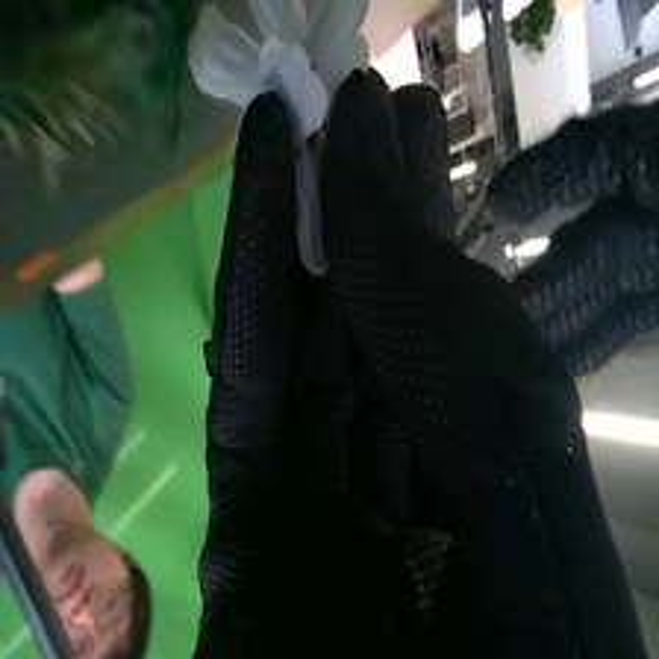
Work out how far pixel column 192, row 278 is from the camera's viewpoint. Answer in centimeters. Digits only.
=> 117.6
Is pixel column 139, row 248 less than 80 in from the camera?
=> Yep
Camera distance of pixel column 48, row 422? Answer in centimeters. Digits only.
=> 66.8
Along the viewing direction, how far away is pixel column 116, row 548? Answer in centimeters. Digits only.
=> 74.0
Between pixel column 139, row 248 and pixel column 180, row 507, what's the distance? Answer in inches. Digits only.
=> 20.6
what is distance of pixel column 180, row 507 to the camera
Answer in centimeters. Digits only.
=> 117.7
